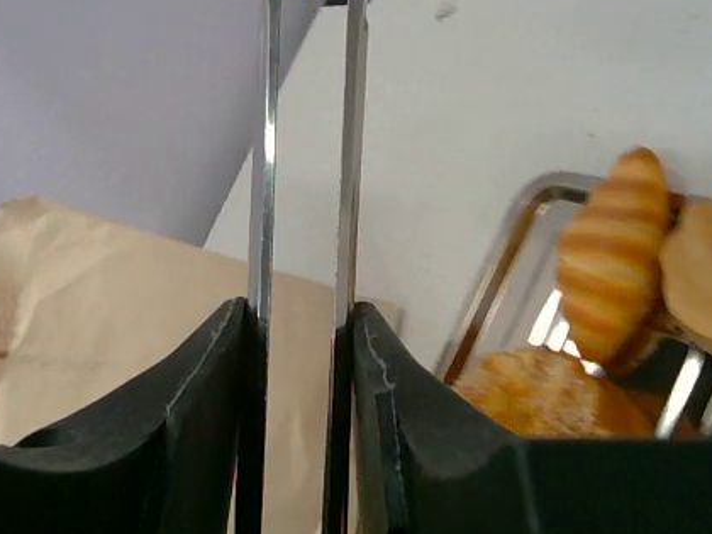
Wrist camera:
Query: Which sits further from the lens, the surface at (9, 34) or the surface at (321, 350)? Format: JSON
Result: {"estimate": "surface at (9, 34)"}
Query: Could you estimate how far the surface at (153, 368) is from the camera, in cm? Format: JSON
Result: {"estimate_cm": 10.1}
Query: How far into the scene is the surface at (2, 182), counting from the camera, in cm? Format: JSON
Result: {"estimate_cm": 77.7}
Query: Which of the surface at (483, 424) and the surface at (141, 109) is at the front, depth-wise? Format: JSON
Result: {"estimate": "surface at (483, 424)"}
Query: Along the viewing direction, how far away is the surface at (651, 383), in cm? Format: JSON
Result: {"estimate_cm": 42.2}
